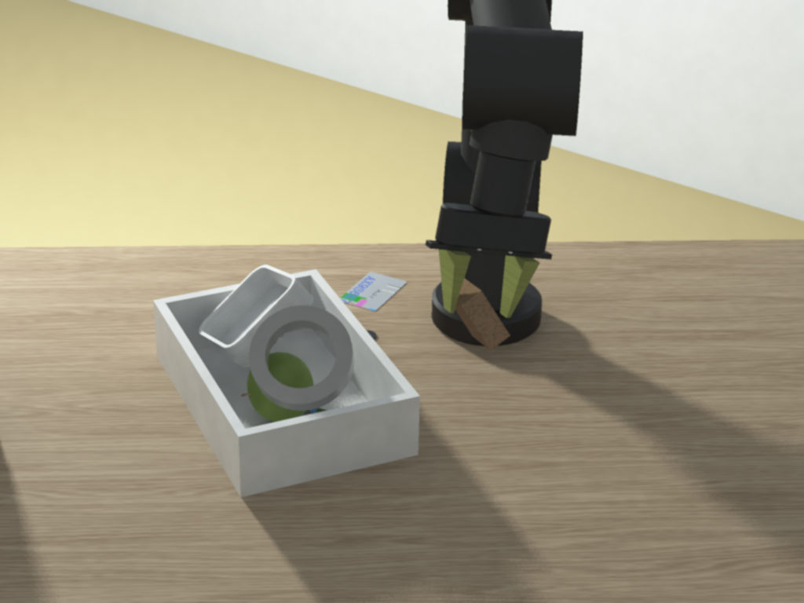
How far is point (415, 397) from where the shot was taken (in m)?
1.737

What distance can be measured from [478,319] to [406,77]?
10.497 feet

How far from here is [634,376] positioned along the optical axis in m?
1.922

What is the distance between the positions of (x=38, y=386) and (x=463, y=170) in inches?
21.30

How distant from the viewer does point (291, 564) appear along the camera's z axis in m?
1.610

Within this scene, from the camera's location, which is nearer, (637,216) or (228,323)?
(228,323)

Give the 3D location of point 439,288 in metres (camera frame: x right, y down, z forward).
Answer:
(0.045, -0.016, 2.023)

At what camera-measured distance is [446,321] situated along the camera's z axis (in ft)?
6.495

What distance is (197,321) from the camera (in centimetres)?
192.9

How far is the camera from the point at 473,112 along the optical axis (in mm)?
1579

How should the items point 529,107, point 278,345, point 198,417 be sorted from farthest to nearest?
point 278,345 → point 198,417 → point 529,107

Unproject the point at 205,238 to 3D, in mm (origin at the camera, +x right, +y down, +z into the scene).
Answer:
(-479, -154, 4041)

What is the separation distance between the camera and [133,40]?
5199mm

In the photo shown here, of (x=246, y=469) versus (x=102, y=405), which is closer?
(x=246, y=469)

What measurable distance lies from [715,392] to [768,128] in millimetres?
2372

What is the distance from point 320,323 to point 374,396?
12.1 cm

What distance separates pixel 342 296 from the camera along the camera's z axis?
2.071 metres
